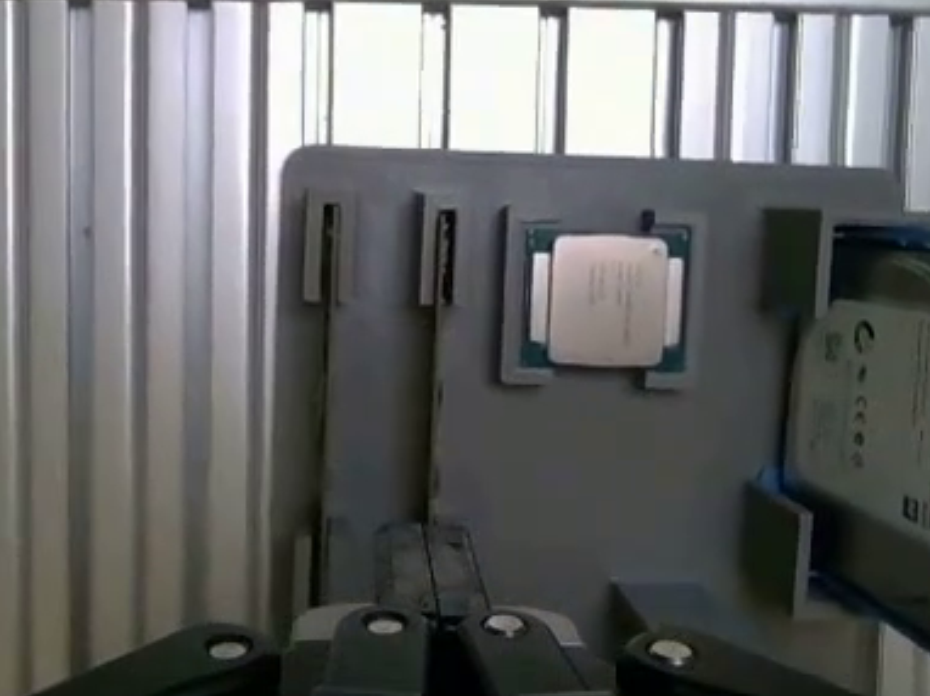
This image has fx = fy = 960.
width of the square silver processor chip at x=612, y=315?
Maybe 40 mm.
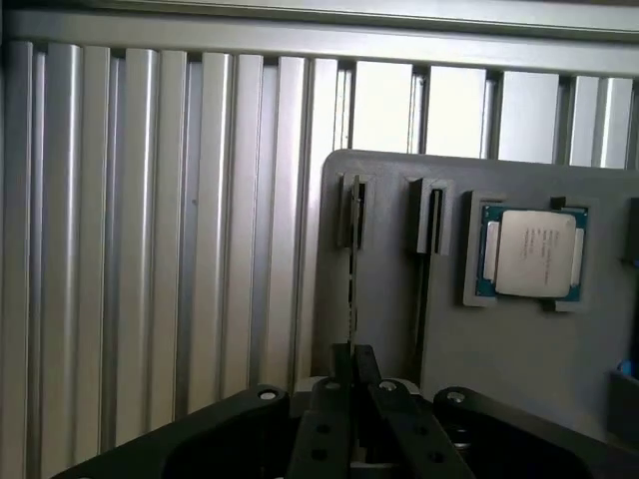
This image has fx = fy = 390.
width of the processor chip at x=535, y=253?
Maybe 37 mm.
